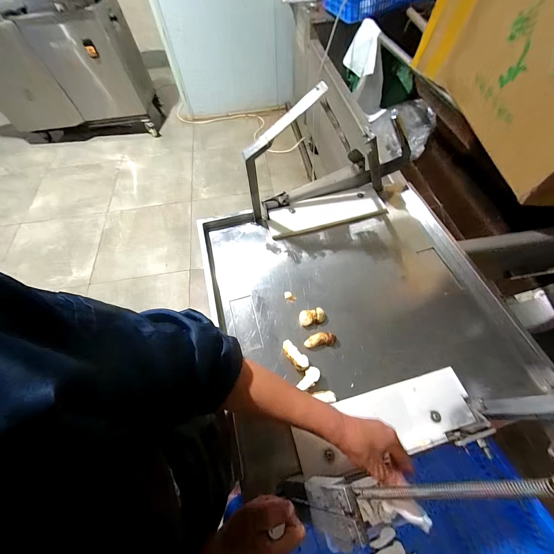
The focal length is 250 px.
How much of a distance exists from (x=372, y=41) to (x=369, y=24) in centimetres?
15.8

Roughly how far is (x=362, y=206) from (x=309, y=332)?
0.384m

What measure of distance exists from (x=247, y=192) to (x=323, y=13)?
1115mm

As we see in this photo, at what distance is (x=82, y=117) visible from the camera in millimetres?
2070

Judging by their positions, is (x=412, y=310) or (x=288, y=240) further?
(x=288, y=240)

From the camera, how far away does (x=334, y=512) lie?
0.280 m

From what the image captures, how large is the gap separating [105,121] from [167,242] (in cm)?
141.0

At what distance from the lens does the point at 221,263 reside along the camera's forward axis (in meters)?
0.634

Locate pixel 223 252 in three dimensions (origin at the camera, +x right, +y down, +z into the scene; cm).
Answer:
(-14.1, -6.3, 64.9)

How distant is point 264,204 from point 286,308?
11.72 inches

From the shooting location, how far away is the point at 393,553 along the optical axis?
0.511m

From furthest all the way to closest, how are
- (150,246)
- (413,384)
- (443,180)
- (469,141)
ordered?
(150,246) > (443,180) > (469,141) > (413,384)

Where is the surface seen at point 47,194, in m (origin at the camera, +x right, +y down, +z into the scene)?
(-1.663, -0.601, 1.808)

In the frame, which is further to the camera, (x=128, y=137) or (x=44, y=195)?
(x=128, y=137)

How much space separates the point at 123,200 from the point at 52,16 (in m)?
1.158

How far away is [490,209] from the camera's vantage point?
132.1 cm

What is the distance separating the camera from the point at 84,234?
1659 millimetres

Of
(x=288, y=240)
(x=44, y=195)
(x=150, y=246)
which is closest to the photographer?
(x=288, y=240)

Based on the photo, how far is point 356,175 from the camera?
0.691 m

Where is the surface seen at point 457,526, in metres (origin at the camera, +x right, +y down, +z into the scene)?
(0.393, 0.541, 0.541)

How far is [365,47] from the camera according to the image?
1330 millimetres

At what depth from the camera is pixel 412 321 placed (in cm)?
55.4

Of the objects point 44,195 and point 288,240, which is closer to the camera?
point 288,240
